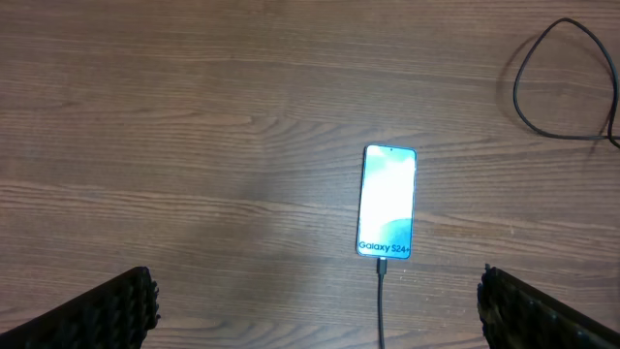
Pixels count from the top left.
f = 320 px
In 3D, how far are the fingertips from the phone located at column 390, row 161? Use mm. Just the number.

380

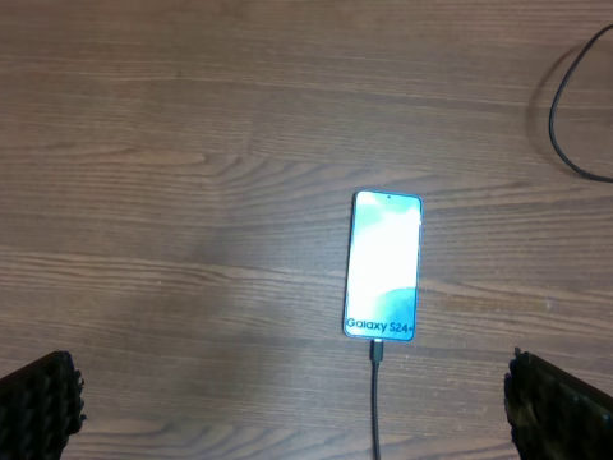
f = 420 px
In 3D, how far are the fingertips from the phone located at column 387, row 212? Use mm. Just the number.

380

